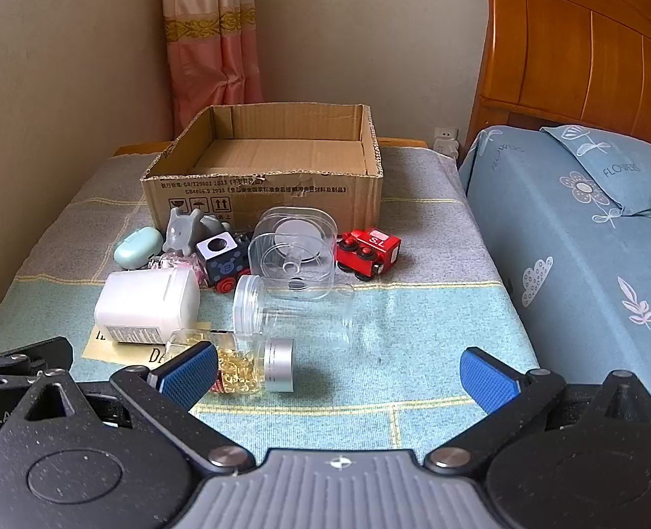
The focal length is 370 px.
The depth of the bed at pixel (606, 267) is 21 inches.
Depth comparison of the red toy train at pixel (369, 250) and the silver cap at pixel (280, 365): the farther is the red toy train.
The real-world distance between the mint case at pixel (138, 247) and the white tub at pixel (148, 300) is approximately 4 inches.
